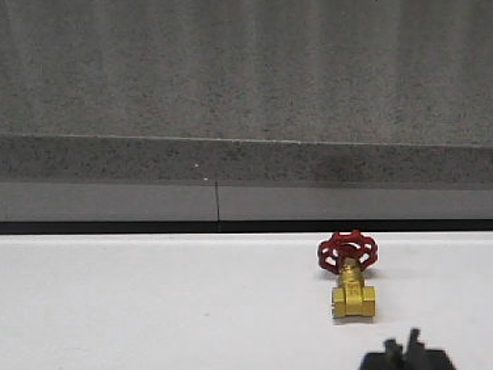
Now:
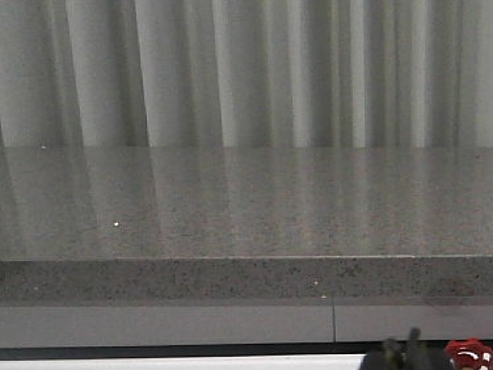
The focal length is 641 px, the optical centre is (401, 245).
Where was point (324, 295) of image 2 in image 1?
[206, 178]
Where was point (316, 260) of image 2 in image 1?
[196, 142]
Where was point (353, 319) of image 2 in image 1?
[237, 200]
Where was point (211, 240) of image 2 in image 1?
[77, 111]
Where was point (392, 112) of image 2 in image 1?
out of view
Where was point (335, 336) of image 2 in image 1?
[218, 215]
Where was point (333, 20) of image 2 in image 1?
out of view
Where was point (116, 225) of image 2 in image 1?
out of view
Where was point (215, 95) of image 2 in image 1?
out of view
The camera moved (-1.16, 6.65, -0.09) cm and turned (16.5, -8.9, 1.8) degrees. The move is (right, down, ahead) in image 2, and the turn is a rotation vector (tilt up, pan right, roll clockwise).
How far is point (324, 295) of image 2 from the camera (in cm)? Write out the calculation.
In image 1: (206, 178)
Lens distortion: small
Corrected for the turn = (206, 178) rotated by (-16.5, 8.9, -1.8) degrees = (310, 368)
Disparity in y = 368 − 295 = 73 px
Pixels from centre = 368 − 245 = 123 px
Depth = (focal length × move down − pixels from centre × move ahead) / disparity = (641 × 6.65 − 123 × (-0.09)) / 73 = (4262.65 − (-11.07)) / 73 = 4273.72 / 73 = 58.5 cm
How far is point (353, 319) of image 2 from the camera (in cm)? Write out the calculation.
In image 1: (237, 200)
Lens distortion: small
Corrected for the turn = (237, 200) rotated by (-16.5, 8.9, -1.8) degrees = (340, 390)
Disparity in y = 390 − 319 = 71 px
Pixels from centre = 390 − 245 = 145 px
Depth = (focal length × move down − pixels from centre × move ahead) / disparity = (641 × 6.65 − 145 × (-0.09)) / 71 = (4262.65 − (-13.05)) / 71 = 4275.7 / 71 = 60.2 cm
